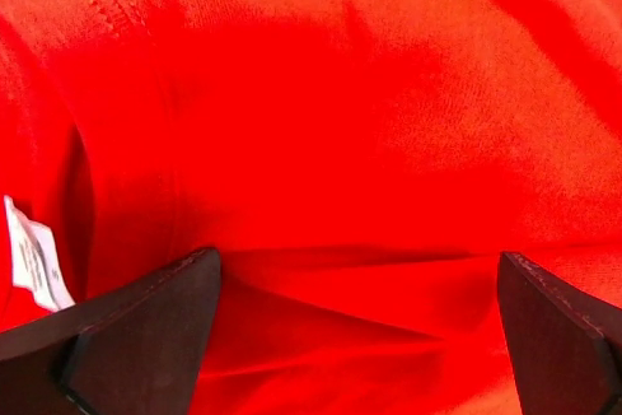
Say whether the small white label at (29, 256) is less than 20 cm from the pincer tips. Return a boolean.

True

